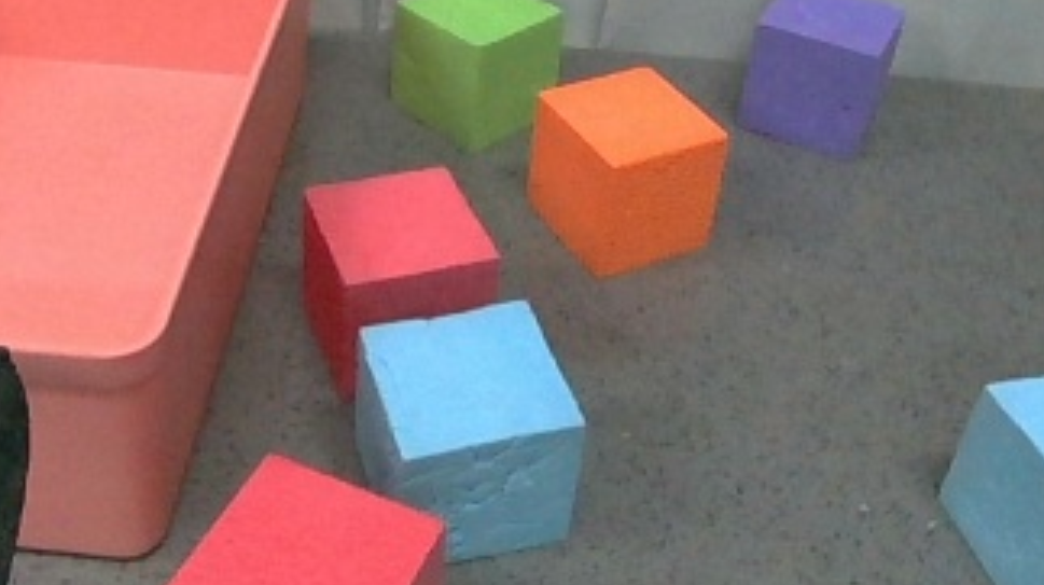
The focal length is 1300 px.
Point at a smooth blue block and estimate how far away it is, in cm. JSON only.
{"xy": [463, 405], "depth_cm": 41.0}
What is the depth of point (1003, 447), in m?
0.419
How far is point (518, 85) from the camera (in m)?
0.634
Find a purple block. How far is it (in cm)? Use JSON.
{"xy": [822, 40], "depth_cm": 62.2}
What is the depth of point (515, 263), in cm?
56.6
